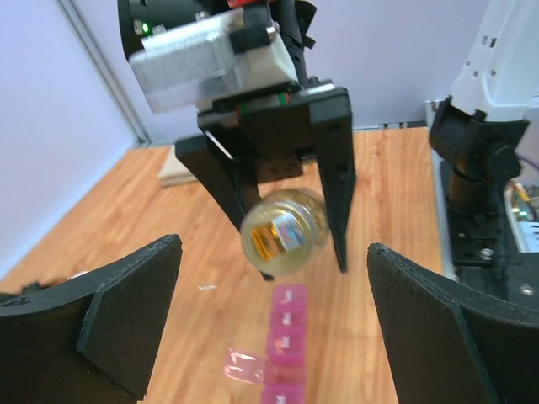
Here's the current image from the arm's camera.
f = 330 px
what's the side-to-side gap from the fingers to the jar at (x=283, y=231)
0.5 centimetres to the right
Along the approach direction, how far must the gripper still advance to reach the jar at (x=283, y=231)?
1.8 centimetres
